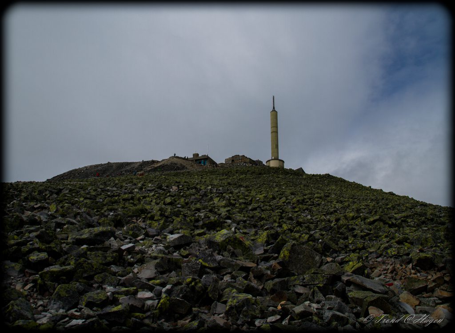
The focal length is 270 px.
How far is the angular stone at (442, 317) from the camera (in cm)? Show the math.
Opposite edges: (435, 309), (449, 322)
Real size ≈ 28.2 cm
Apparent size = √((449 - 435)² + (322 - 309)²) = 19 px
Depth = focal length · real size / apparent size = 270 · 28.2 / 19 = 400.7 cm
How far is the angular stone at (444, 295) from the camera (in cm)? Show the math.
Opposite edges: (433, 293), (452, 297)
Real size ≈ 33.3 cm
Apparent size = √((452 - 433)² + (297 - 293)²) = 19 px
Depth = focal length · real size / apparent size = 270 · 33.3 / 19 = 473.2 cm
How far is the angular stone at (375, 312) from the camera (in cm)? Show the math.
Opposite edges: (368, 308), (383, 314)
Real size ≈ 25.7 cm
Apparent size = √((383 - 368)² + (314 - 308)²) = 16 px
Depth = focal length · real size / apparent size = 270 · 25.7 / 16 = 433.7 cm
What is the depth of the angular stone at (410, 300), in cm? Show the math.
Opposite edges: (399, 294), (419, 304)
Real size ≈ 37.3 cm
Apparent size = √((419 - 399)² + (304 - 294)²) = 22 px
Depth = focal length · real size / apparent size = 270 · 37.3 / 22 = 457.8 cm
